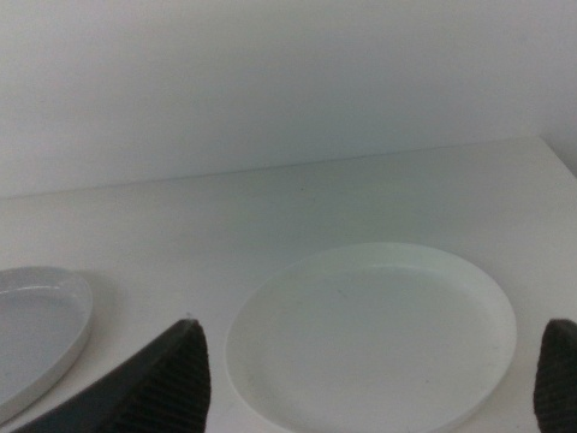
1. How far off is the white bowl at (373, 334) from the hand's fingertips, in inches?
~9.9 in
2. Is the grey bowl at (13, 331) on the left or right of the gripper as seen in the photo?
Left
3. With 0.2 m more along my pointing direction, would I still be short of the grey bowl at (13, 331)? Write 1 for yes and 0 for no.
1
